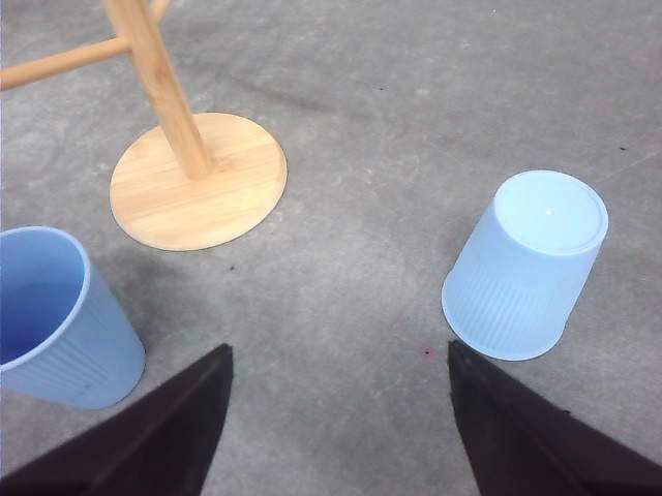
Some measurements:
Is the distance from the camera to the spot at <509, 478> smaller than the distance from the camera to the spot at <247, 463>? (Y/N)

Y

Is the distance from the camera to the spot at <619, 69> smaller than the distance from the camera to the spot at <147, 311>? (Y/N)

N

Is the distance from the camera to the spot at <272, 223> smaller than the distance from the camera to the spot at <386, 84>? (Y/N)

Y

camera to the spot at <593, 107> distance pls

about 44.2 cm

